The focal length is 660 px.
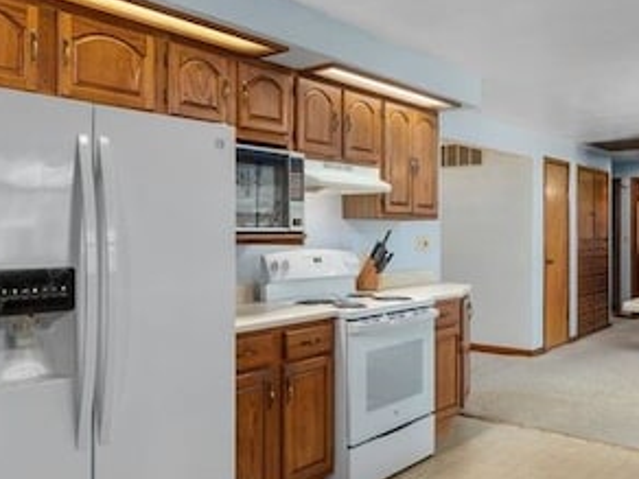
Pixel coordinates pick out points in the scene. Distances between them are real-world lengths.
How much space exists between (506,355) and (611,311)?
320 cm

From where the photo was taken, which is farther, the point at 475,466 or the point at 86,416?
the point at 475,466

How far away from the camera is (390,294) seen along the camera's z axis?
4007 mm

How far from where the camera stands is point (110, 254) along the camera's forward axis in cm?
213

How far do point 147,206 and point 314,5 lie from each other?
56.5 inches

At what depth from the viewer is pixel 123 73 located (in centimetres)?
261

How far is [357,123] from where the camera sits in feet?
12.4

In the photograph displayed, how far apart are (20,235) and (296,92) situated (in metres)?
1.72

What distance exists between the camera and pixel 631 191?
9.23 m

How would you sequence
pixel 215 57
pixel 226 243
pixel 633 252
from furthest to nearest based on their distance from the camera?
pixel 633 252, pixel 215 57, pixel 226 243

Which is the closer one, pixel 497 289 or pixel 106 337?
pixel 106 337

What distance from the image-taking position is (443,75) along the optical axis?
412 cm

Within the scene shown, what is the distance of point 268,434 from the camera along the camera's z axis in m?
2.91

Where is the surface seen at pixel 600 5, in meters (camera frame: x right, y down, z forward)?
(1.33, -1.10, 2.94)

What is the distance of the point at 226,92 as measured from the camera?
299 centimetres

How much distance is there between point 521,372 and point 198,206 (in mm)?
4310

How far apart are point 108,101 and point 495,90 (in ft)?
10.3

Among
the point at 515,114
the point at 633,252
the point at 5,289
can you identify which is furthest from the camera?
the point at 633,252

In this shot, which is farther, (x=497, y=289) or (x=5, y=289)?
(x=497, y=289)

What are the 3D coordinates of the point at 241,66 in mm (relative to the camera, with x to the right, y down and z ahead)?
(-344, -797, 3070)

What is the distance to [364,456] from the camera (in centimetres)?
328

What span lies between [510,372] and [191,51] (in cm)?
425

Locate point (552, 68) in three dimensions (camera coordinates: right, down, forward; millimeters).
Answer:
(1516, -1108, 4094)
